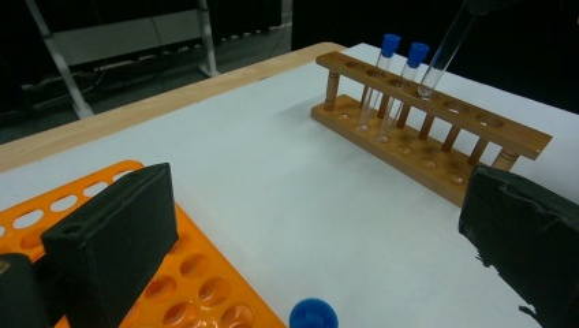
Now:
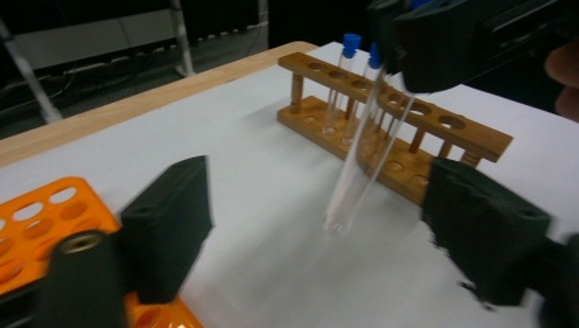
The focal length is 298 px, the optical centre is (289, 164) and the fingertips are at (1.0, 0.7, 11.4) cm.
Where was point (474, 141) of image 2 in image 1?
[512, 139]
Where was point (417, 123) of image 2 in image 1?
[453, 121]
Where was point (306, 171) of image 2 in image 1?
[340, 166]
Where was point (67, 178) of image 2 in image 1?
[126, 161]
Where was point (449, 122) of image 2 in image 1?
[486, 120]
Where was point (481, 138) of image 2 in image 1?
[519, 136]
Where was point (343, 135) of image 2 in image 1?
[377, 133]
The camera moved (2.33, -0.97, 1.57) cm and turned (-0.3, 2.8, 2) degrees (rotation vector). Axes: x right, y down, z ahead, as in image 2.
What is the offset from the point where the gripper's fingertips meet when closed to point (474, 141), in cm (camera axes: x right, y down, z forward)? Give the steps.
Same point in image 1: (512, 139)
Lens distortion: small, but the parallax is too slight for a reliable depth
Depth by eye ≈ 23.1 cm
Right of the camera ≈ 14.5 cm
Down from the camera ≈ -1.8 cm
Offset = (right, down, depth) - fingertips = (14.5, -1.8, 23.1) - (1.0, 0.7, 11.4) = (13.5, -2.5, 11.7) cm
Between the fingers? no
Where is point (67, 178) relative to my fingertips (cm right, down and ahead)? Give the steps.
Same point in image 1: (126, 161)
Lens distortion: small
With the camera's turn undone = (126, 161) rotated by (0.3, -2.8, -2) degrees = (107, 165)
Parallax in x = 107 - 67 = 40 px
Pixels from centre = 107 - 289 = -182 px
Depth = (focal length × move right - pixels from centre × move ahead) / parallax = (298 × 2.33 - (-182) × 1.57) / 40 = (694.34 - (-285.74)) / 40 = 980.08 / 40 = 24.5 cm
Right of the camera ≈ -18.5 cm
Down from the camera ≈ 1.1 cm
Offset = (right, down, depth) - fingertips = (-18.5, 1.1, 24.5) - (1.0, 0.7, 11.4) = (-19.5, 0.4, 13.1) cm
Between the fingers? no
